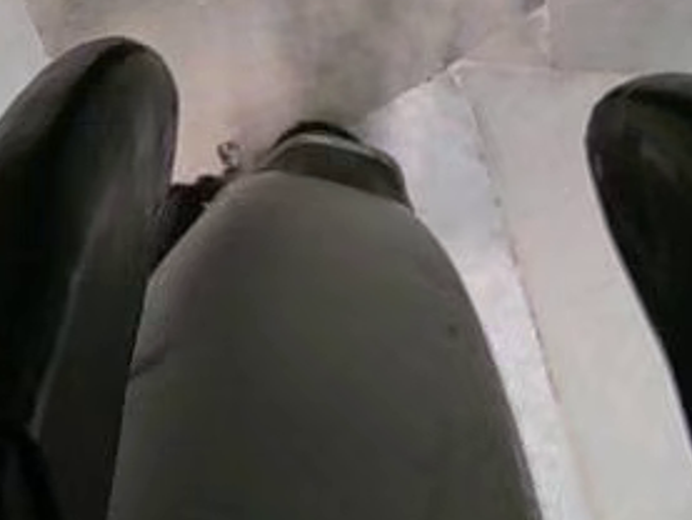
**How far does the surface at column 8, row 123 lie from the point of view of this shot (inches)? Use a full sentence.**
Seen from the camera, the surface at column 8, row 123 lies at a depth of 3.1 inches.

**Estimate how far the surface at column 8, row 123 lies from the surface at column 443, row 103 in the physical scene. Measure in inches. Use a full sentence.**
Between the surface at column 443, row 103 and the surface at column 8, row 123, the distance is 21.6 inches.

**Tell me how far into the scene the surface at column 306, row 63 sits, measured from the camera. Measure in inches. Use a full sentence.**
From the look of it, the surface at column 306, row 63 is 24.0 inches from the camera.

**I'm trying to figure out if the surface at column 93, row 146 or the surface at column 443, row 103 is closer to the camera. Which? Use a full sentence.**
Of the surface at column 93, row 146 and the surface at column 443, row 103, the shallower in depth is the surface at column 93, row 146.

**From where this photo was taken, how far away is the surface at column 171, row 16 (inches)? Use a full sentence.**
The surface at column 171, row 16 appears at a camera distance of 23.6 inches.

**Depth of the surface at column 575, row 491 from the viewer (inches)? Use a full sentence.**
Looking through the camera, the surface at column 575, row 491 is about 26.6 inches away.

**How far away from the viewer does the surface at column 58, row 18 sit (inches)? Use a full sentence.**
The picture puts the surface at column 58, row 18 at a depth of 23.6 inches.

